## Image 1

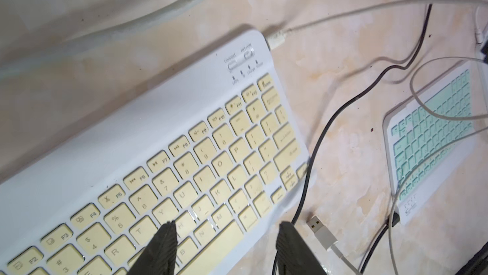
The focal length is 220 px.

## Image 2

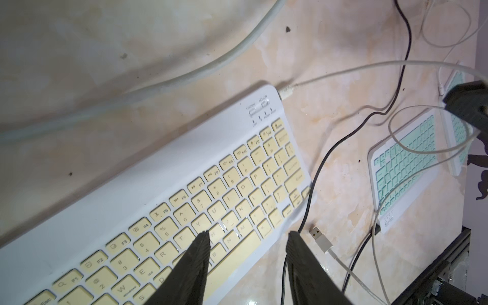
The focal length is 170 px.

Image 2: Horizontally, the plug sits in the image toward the right.
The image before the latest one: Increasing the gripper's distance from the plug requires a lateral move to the left.
